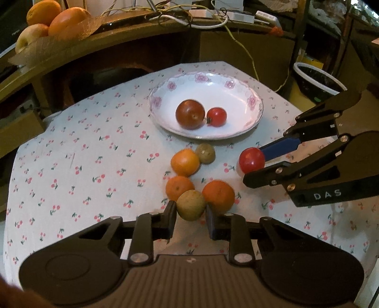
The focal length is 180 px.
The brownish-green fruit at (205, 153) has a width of 2.3 centimetres.
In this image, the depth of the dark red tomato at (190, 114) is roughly 23.5 centimetres.
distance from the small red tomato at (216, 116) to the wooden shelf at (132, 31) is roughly 26.0 centimetres
